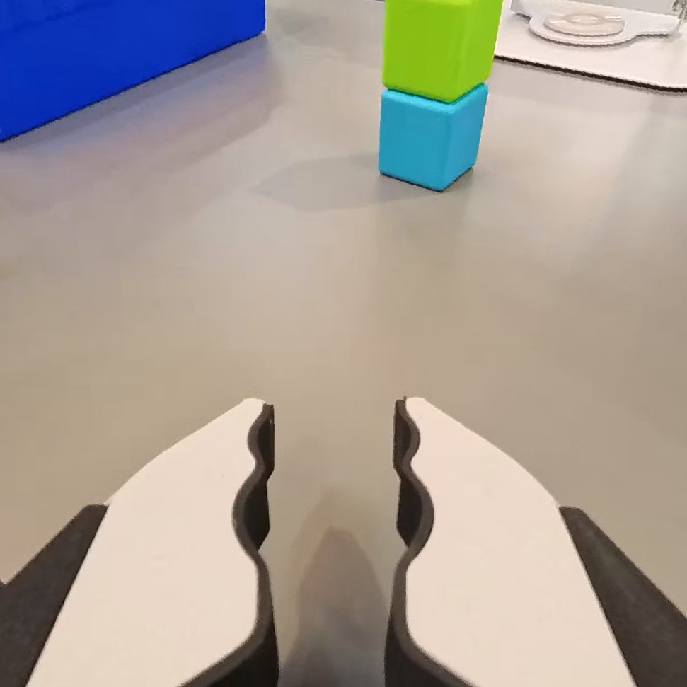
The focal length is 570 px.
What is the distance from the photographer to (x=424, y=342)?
231 mm

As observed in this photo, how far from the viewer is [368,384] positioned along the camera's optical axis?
8.37 inches

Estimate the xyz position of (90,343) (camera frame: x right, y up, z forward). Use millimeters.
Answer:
(-102, -3, 232)

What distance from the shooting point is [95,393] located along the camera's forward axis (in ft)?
0.687

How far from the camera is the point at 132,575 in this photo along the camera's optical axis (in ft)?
0.246

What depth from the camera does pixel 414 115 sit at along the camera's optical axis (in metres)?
0.310

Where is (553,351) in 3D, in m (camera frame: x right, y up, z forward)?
(0.082, -0.006, 0.226)

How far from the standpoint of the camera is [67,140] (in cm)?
38.0

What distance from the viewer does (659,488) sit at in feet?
0.574

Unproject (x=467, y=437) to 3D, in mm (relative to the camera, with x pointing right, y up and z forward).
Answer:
(24, -20, 110)

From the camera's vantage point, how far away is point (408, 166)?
327 mm

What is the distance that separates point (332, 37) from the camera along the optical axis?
53.7 centimetres
